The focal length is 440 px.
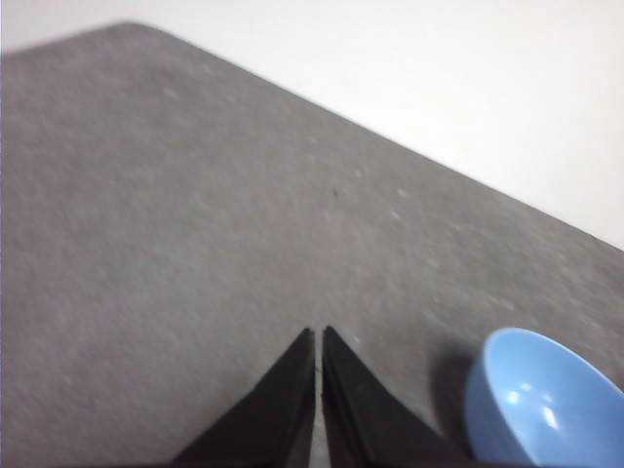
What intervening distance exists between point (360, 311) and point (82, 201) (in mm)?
210

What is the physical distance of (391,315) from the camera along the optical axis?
34.9 centimetres

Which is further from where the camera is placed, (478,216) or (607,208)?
(607,208)

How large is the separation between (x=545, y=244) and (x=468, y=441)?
17.70 inches

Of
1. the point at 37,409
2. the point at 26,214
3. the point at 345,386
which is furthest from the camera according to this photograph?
the point at 26,214

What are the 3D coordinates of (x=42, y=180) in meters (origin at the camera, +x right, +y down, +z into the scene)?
(-0.184, -0.036, 0.296)

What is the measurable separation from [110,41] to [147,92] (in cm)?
12.1

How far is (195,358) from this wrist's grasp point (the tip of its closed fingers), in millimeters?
142

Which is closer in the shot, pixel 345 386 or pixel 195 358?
pixel 345 386

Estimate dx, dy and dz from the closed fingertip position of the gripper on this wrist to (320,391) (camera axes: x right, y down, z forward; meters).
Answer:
(0.000, 0.062, 0.136)

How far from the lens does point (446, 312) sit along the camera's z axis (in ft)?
1.274

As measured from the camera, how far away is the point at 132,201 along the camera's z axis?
12.57 inches

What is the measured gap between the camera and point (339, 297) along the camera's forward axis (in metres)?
0.338

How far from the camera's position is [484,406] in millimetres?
247

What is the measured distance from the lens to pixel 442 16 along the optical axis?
0.618m

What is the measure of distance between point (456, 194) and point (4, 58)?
55.4cm

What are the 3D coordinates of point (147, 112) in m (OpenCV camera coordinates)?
(-0.167, -0.119, 0.432)

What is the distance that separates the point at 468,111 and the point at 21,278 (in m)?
0.632

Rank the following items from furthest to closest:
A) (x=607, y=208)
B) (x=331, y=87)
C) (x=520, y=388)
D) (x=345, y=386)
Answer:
1. (x=607, y=208)
2. (x=331, y=87)
3. (x=520, y=388)
4. (x=345, y=386)

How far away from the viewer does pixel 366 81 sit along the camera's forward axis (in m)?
0.671

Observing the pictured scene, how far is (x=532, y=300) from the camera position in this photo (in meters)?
0.483

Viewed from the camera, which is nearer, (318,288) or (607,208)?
(318,288)

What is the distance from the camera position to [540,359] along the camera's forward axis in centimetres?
31.1

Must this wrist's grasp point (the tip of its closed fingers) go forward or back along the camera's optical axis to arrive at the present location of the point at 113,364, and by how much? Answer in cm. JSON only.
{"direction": "forward", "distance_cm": 9.6}

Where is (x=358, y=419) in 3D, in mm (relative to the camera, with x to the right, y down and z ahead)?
(7, 32, 77)

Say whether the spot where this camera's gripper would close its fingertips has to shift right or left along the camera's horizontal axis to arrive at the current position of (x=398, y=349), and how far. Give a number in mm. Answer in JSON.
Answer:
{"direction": "right", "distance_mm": 56}

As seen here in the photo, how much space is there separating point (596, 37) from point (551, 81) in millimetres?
77
